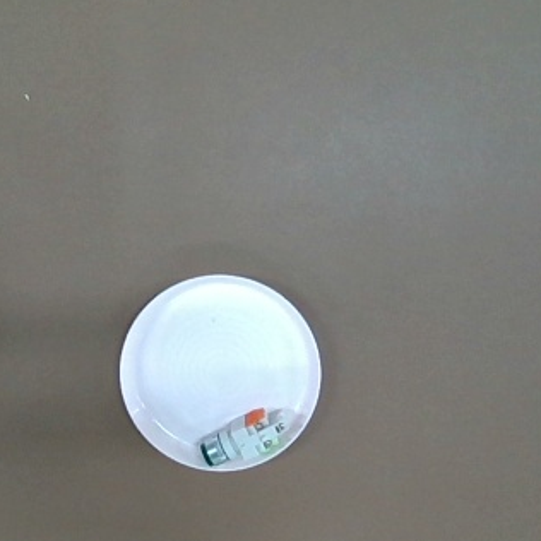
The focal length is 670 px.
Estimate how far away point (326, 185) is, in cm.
59.9
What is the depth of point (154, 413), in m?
0.63
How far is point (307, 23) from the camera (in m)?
0.58
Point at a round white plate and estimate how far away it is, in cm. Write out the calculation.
Location: (219, 346)
Edge pixels: (120, 374), (321, 374)
Apparent span = 321 - 120 = 201 px
Real span ≈ 18.5 cm
Depth = focal length × real span / apparent span = 670 × 18.5 / 201 = 61.7 cm
